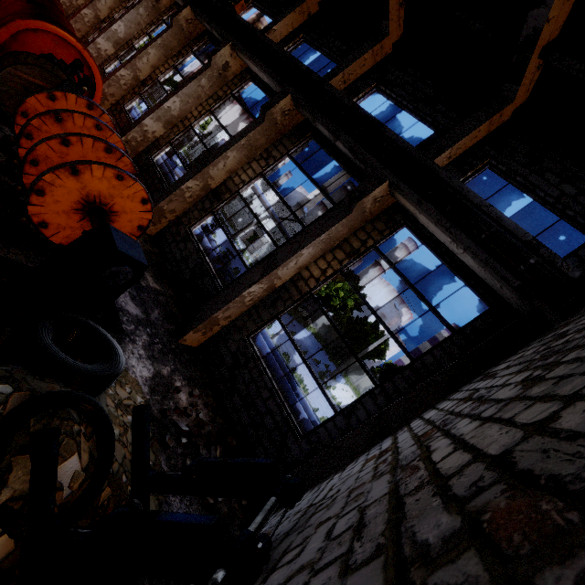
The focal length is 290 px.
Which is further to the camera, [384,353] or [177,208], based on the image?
[384,353]

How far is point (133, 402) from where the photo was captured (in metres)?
4.95

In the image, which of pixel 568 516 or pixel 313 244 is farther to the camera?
pixel 313 244

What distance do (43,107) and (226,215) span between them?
3522 centimetres

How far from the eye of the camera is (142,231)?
623 cm

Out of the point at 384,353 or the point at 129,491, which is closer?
the point at 129,491

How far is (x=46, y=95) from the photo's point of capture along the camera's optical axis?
589 cm

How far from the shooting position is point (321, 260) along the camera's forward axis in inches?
308

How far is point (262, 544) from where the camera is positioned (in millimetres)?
2170

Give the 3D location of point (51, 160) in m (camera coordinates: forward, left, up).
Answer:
(5.23, 4.31, 2.36)

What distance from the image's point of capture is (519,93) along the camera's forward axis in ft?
22.7

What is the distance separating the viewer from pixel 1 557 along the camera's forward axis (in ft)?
7.86

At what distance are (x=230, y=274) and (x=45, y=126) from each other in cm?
886

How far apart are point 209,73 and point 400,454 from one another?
1374 centimetres

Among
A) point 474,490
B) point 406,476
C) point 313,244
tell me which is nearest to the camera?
point 474,490

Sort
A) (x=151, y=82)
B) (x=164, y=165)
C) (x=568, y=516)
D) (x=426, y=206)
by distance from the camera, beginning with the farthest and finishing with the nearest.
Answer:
(x=164, y=165) > (x=151, y=82) > (x=426, y=206) > (x=568, y=516)

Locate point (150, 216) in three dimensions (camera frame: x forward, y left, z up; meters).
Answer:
(6.03, 2.93, 1.57)

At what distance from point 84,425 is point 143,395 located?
192 cm

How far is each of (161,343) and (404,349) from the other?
5571mm

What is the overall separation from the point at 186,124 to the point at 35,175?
792 cm

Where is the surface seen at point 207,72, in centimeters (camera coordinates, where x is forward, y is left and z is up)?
(1121, 324, 843)

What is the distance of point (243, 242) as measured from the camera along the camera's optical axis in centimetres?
3931

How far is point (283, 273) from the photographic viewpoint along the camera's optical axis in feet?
24.9
